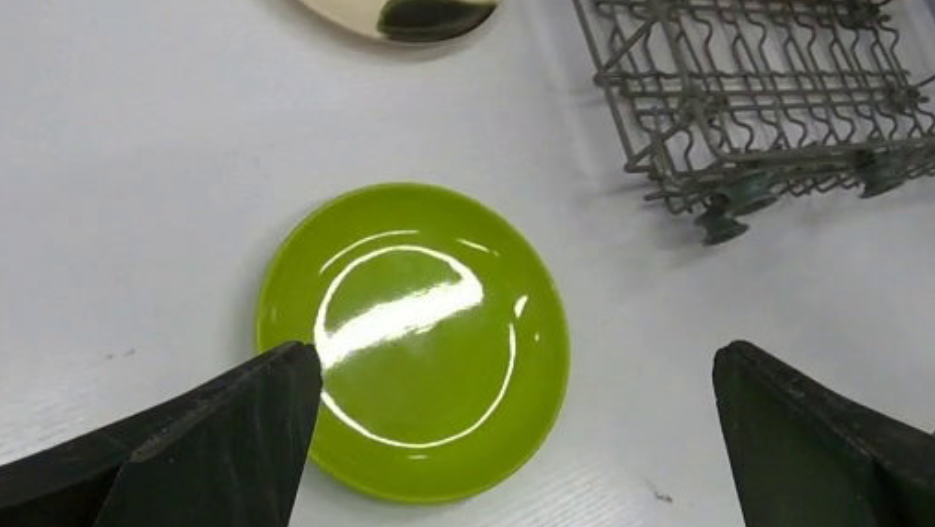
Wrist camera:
Q: After mirroring the image left-to-right, is the dish rack near (753, 93) on the right or left side? Format: JSON
A: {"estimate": "left"}
Q: Which half of the frame is the worse place to drop a tool that must not touch the part of the dish rack near (753, 93), left or right? Format: JSON
A: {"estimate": "right"}
